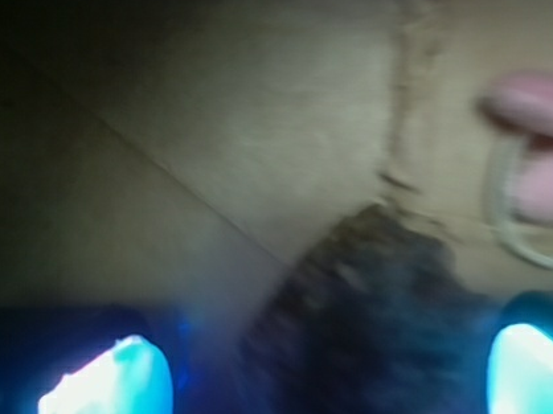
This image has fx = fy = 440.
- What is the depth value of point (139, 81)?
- ~77 mm
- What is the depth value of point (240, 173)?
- ~76 mm
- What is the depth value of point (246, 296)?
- ~77 mm
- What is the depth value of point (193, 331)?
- ~78 mm
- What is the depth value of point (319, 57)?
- ~75 mm
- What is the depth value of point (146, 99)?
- ~77 mm
